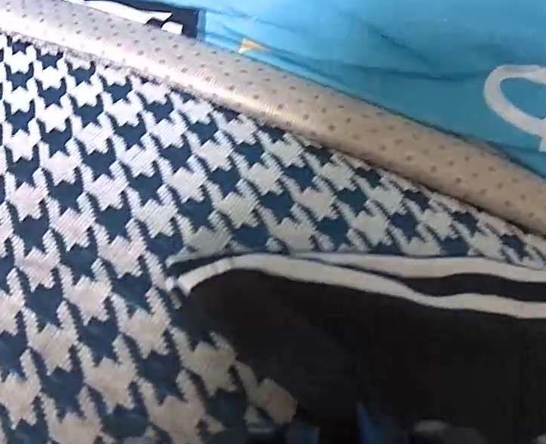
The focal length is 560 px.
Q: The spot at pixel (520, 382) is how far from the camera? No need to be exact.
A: Approx. 18cm
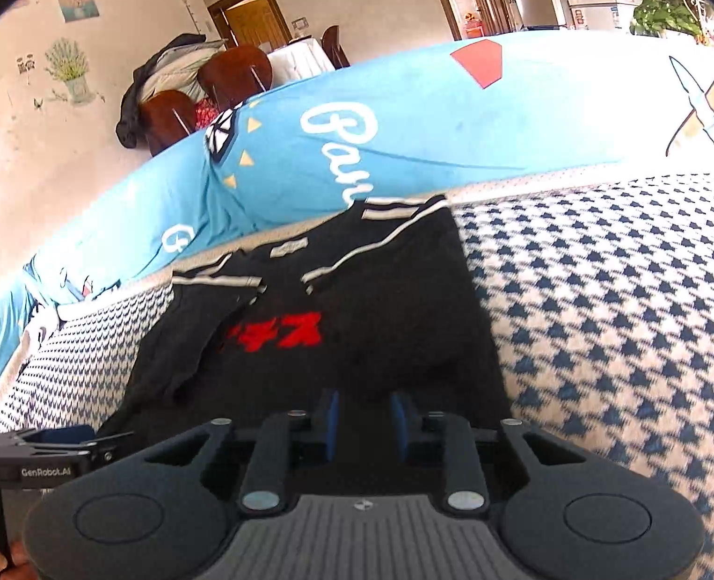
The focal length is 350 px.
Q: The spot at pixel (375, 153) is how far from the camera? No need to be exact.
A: Approx. 37cm
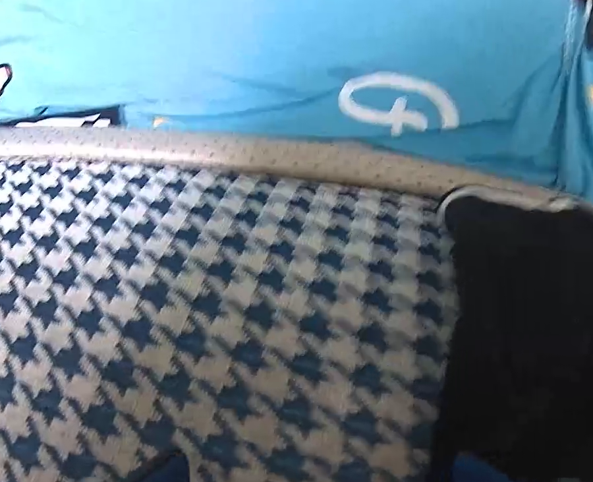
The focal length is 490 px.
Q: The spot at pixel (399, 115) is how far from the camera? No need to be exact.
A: Approx. 31cm
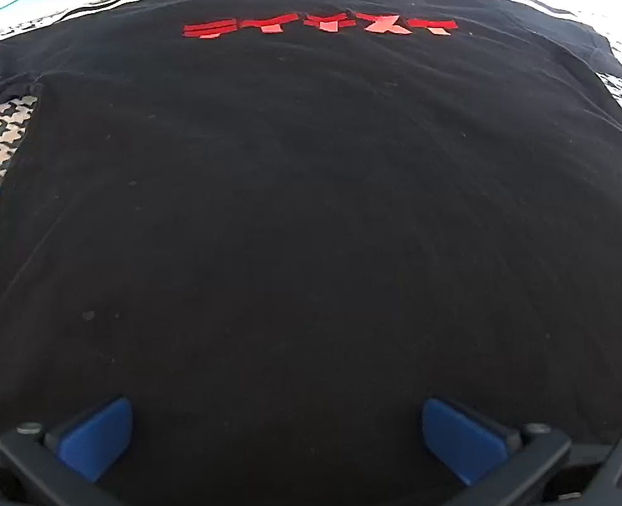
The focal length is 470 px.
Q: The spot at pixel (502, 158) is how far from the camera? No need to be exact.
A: Approx. 24cm
